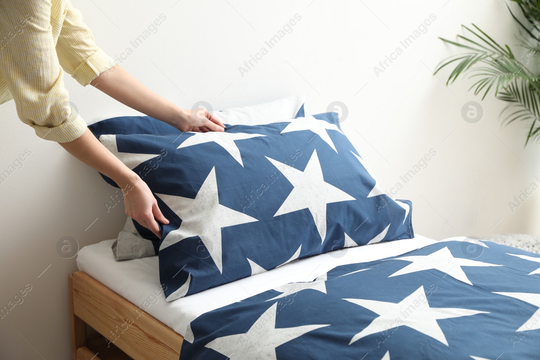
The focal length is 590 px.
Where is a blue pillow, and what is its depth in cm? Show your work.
Position in the image: (257, 197)
Edges: (99, 138), (410, 203)
Apparent size = √((410 − 99)² + (203 − 138)²) = 318 px
Physical size ≈ 73.9 cm
Distance from the camera = focal length × physical size / apparent size = 590 × 73.9 / 318 = 137.1 cm
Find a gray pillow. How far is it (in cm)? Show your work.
Position in the image: (132, 244)
Edges: (117, 238), (155, 254)
Apparent size = √((155 − 117)² + (254 − 238)²) = 41 px
Physical size ≈ 9.9 cm
Distance from the camera = focal length × physical size / apparent size = 590 × 9.9 / 41 = 142.5 cm
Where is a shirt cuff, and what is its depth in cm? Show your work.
Position in the image: (62, 130)
Edges: (36, 134), (87, 127)
Apparent size = √((87 − 36)² + (134 − 127)²) = 51 px
Physical size ≈ 9.9 cm
Distance from the camera = focal length × physical size / apparent size = 590 × 9.9 / 51 = 114.5 cm
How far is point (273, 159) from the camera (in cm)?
143.9
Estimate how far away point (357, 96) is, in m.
2.128
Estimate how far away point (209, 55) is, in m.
1.723
